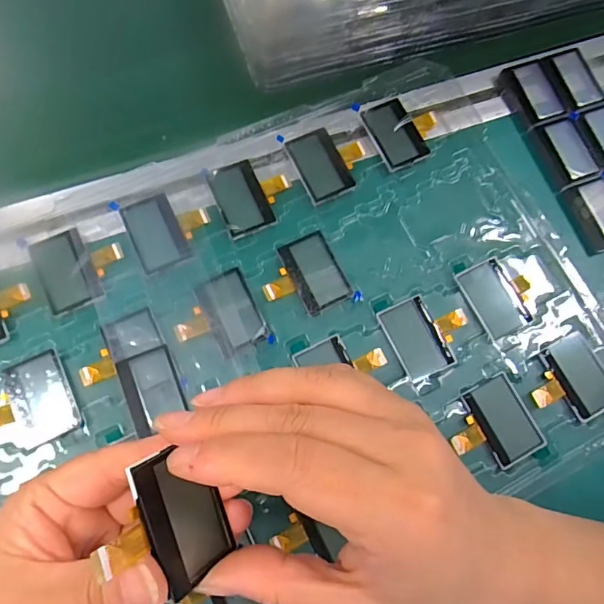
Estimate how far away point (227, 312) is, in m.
0.271
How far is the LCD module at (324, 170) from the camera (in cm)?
30.3
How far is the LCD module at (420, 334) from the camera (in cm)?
28.0
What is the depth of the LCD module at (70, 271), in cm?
27.4
